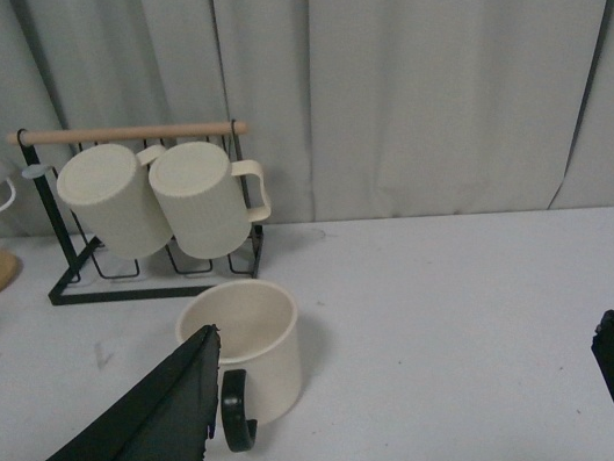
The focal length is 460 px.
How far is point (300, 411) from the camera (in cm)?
38.7
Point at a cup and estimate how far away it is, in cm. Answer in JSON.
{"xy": [253, 314], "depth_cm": 41.7}
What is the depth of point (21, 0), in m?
0.478
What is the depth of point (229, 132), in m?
0.476
